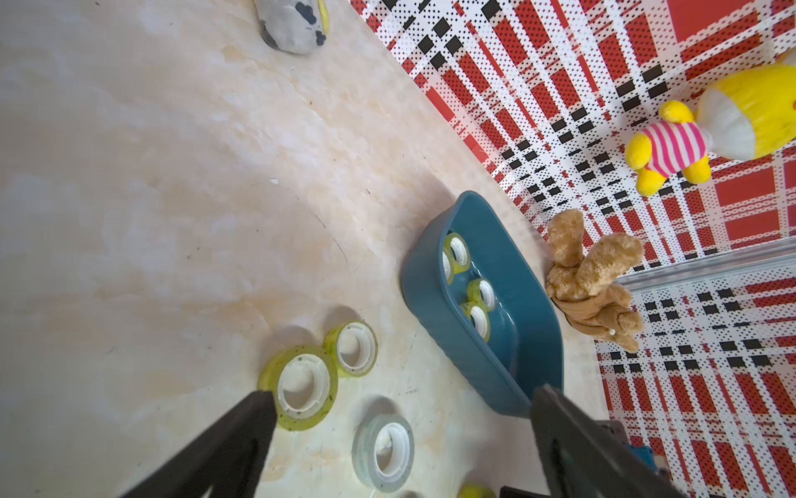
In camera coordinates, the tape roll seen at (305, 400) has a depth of 19.2 cm.
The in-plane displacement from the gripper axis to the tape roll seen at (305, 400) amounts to 6.6 cm left and 8.7 cm down.
